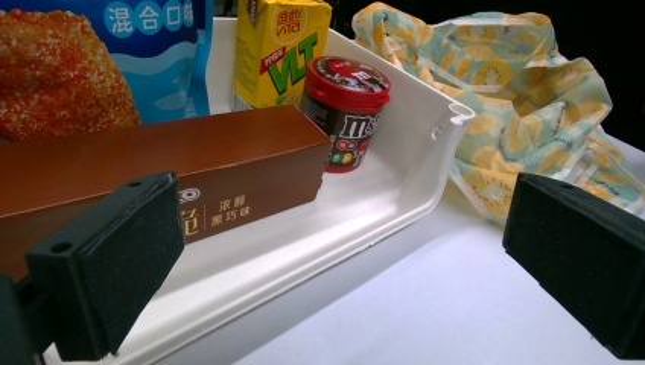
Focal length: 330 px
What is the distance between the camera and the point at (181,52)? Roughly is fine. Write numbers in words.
Eight inches.

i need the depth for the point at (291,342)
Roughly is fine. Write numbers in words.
Six inches.

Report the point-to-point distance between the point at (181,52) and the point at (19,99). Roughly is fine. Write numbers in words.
Three inches.

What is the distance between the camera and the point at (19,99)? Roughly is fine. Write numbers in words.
Six inches.

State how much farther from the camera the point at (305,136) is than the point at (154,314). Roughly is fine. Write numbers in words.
Two inches.

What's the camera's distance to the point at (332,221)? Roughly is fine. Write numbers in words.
Nine inches.

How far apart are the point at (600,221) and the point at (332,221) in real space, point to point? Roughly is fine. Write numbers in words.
Seven inches.

